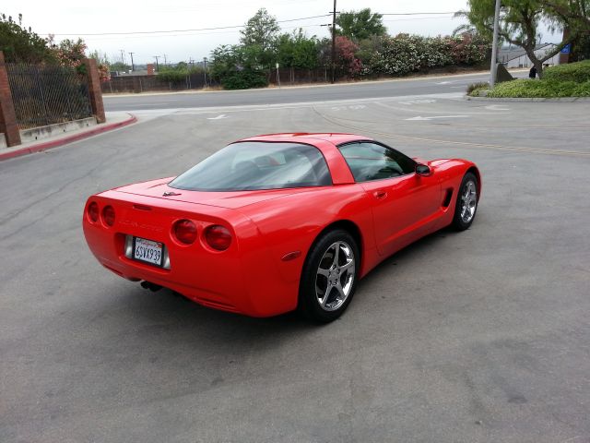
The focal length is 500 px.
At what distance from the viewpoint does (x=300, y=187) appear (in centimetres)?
374

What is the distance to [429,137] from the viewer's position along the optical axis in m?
13.3

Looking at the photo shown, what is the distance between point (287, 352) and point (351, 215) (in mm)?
1134

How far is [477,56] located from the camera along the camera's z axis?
53406 mm

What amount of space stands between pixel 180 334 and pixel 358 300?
1.45 metres

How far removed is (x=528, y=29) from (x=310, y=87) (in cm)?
2364

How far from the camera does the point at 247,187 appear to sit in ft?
12.3

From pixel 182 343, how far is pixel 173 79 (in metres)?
54.7

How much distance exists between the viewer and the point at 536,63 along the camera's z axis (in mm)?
25984

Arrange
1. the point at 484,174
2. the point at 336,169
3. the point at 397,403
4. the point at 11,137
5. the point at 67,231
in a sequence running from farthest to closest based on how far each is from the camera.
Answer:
the point at 11,137 → the point at 484,174 → the point at 67,231 → the point at 336,169 → the point at 397,403

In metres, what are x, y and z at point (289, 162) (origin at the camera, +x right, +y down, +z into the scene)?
(-0.05, -0.47, 4.03)

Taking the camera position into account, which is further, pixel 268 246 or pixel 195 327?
pixel 195 327

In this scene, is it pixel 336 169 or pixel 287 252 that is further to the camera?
pixel 336 169

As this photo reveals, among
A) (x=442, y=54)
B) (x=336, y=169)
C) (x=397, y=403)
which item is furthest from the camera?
(x=442, y=54)

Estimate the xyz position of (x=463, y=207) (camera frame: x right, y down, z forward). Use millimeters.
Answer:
(1907, -162, 5684)

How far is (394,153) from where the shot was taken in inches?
190

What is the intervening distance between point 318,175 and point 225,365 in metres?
1.58

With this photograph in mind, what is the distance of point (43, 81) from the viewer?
16953 mm

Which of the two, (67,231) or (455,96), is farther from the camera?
(455,96)

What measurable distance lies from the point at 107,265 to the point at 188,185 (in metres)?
0.89

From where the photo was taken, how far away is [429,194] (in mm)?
4906

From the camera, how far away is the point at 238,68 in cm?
5081

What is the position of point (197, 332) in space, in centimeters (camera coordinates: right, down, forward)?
(-72, 82, 369)
